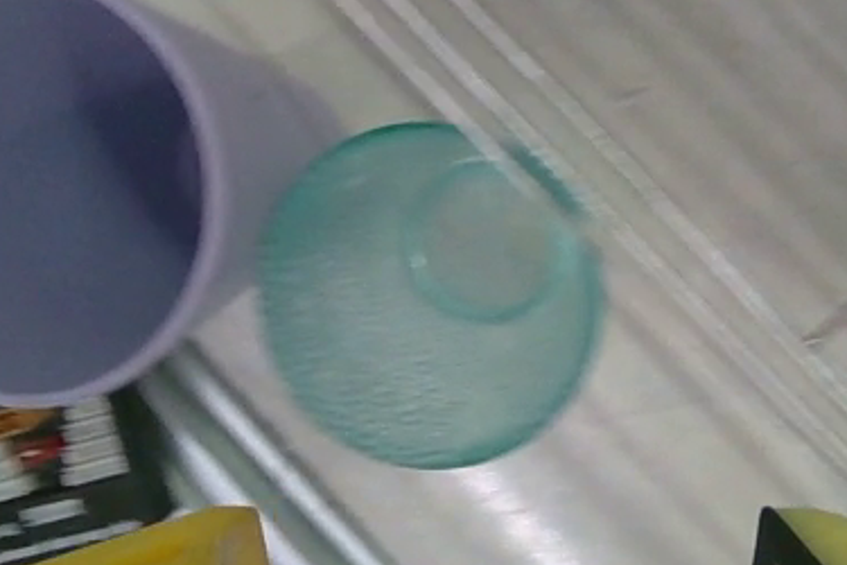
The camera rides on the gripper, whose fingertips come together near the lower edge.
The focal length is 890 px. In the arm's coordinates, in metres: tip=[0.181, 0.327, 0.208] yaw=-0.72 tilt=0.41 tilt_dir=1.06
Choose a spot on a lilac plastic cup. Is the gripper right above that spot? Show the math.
Lilac plastic cup: at (48, 170)
Where the gripper would land: (550, 355)
Offset right in the picture ≈ -0.132 m
Offset up in the picture ≈ 0.041 m
Picture right, in the arm's axes = (cos(yaw), sin(yaw)) = (cos(-0.72), sin(-0.72)) = (0.752, -0.659)
Picture up, in the arm's axes = (-sin(yaw), cos(yaw)) = (0.659, 0.752)
Move = offset right × picture right + offset up × picture up = -0.132 × (0.752, -0.659) + 0.041 × (0.659, 0.752) = (-0.072, 0.118) m
Goal = tip + move = (0.181, 0.327) + (-0.072, 0.118) = (0.109, 0.445) m
Distance to move = √((-0.072)² + 0.118²) = 0.138 m
Lined up (within 0.02 m)? 0.138 ≥ 0.02, so no
